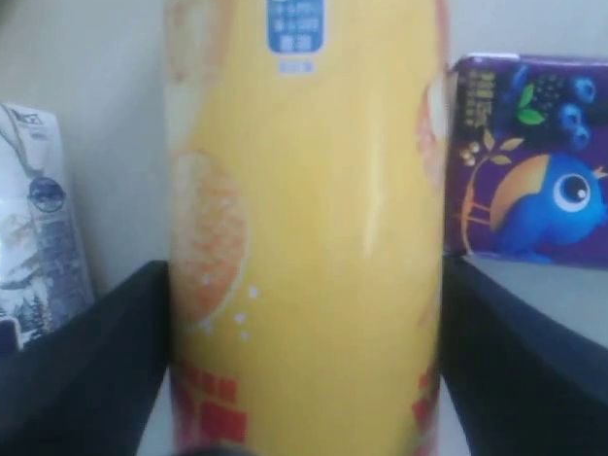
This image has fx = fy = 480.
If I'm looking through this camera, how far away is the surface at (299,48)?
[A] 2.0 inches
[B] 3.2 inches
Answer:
B
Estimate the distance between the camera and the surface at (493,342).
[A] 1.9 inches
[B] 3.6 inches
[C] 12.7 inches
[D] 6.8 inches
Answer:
B
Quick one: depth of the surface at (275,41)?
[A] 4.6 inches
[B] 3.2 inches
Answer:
B
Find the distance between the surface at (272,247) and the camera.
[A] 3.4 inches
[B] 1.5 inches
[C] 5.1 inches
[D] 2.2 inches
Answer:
A
